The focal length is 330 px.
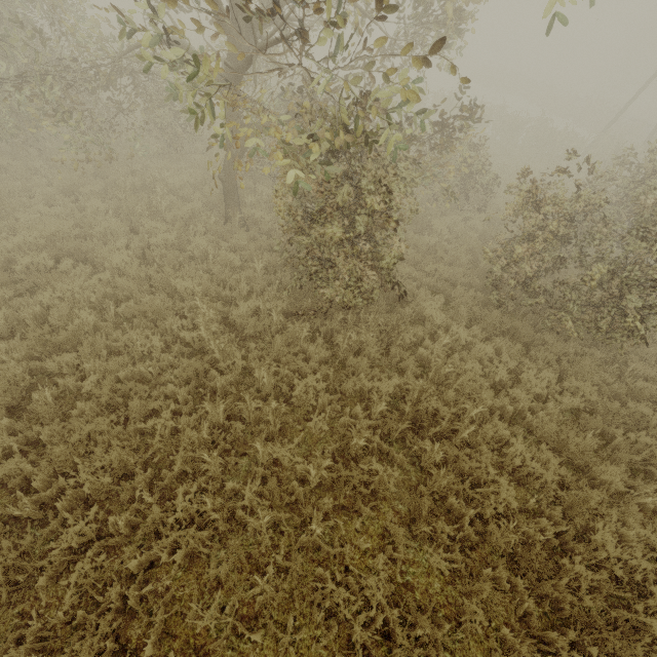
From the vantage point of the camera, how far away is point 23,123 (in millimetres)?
10602

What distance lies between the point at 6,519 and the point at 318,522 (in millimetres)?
4071

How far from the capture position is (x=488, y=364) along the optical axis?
279 inches

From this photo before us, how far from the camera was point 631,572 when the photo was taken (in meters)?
4.73

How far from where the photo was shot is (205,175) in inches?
430

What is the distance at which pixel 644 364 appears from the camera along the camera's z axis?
7.64 metres

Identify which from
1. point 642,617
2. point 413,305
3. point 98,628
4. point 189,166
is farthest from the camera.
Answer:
point 189,166

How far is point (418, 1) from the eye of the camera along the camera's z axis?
24.6ft

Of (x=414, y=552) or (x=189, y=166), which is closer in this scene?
(x=414, y=552)

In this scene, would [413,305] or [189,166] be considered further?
[189,166]

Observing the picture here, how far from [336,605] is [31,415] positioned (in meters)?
5.12

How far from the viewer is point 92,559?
13.5 feet

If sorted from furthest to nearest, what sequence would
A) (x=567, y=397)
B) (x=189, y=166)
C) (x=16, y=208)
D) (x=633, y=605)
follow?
(x=189, y=166), (x=16, y=208), (x=567, y=397), (x=633, y=605)

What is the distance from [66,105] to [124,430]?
8.47m

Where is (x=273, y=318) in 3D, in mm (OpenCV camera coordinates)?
(-1116, -198, 6676)

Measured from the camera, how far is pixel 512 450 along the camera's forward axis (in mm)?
5371

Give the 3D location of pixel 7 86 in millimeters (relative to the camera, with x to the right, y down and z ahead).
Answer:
(-9590, -7227, 9820)

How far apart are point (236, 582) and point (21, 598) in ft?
7.80

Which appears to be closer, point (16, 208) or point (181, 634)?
point (181, 634)

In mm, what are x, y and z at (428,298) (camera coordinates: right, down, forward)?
(2457, -743, 8062)

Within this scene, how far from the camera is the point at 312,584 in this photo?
4004 mm

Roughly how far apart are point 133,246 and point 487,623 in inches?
385

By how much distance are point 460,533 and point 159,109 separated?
1352 cm
